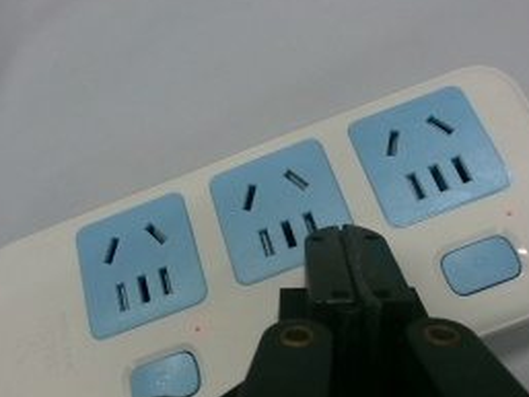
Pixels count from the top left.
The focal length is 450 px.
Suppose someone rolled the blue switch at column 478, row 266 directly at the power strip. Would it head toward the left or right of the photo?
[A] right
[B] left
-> [B]
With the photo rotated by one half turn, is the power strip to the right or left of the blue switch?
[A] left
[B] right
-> [B]
